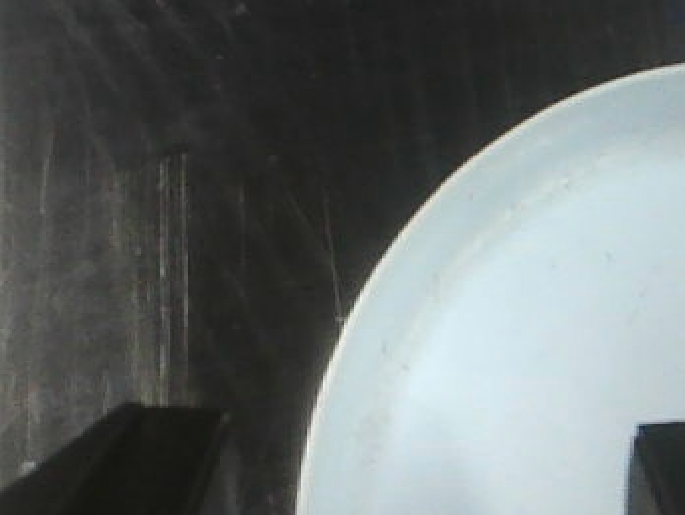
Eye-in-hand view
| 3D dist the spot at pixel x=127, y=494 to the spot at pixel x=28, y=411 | 10 centimeters |
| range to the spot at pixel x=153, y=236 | 20 centimeters |
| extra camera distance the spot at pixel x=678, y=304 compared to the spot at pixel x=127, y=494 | 11 centimeters |
